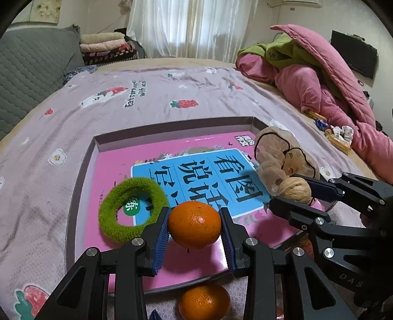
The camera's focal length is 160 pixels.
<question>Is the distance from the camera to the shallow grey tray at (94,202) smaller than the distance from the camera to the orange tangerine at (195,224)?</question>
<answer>No</answer>
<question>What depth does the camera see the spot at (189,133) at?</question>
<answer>27.1 cm</answer>
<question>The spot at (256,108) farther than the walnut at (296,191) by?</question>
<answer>30.7 cm</answer>
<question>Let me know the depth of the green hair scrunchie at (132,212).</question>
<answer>15.3 cm</answer>
